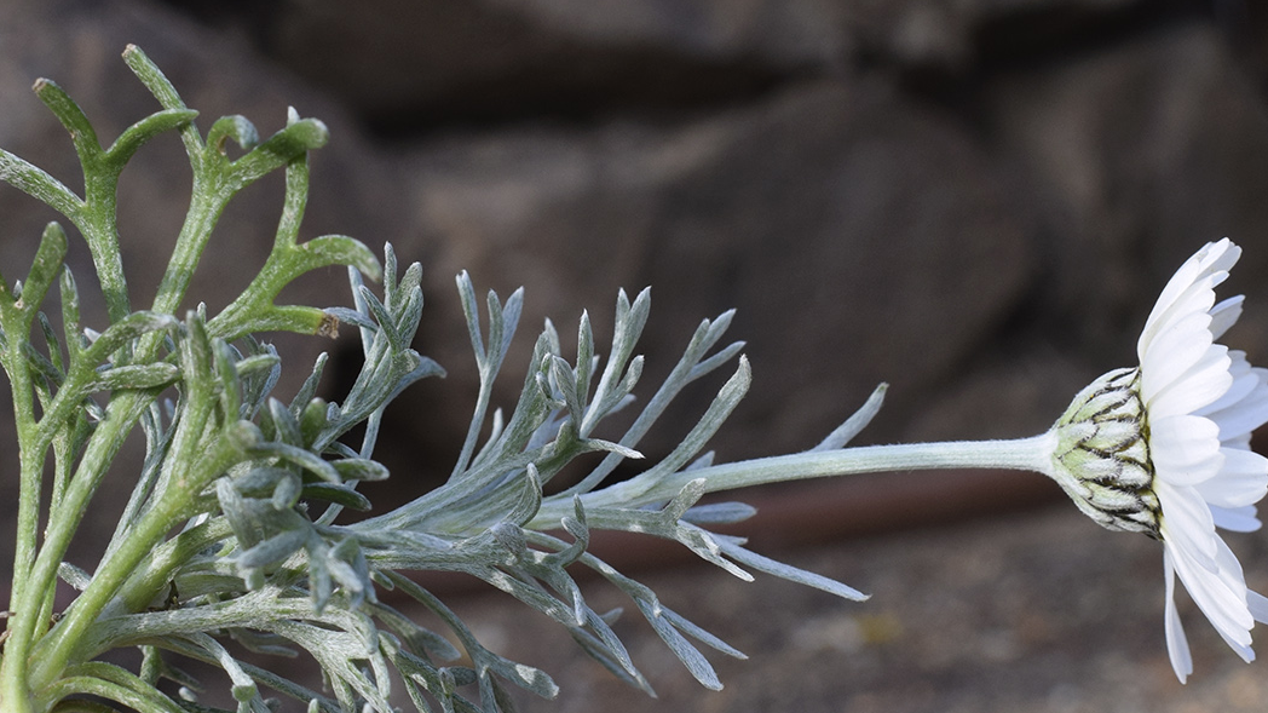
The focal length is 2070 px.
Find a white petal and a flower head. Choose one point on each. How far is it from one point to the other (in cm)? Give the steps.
White petal: at (1176, 631), depth: about 19.9 cm
Flower head: at (1181, 449), depth: about 18.2 cm
Difference in the image plane: about 1.7 cm
Depth difference = 19.9 - 18.2 = 1.7 cm
Straight-line distance = sqrt(difference in the image plane^2 + depth difference^2) = sqrt(1.7^2 + 1.7^2) = 2.4 cm
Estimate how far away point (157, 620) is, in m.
0.198
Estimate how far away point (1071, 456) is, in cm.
19.6
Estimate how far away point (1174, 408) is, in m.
0.184
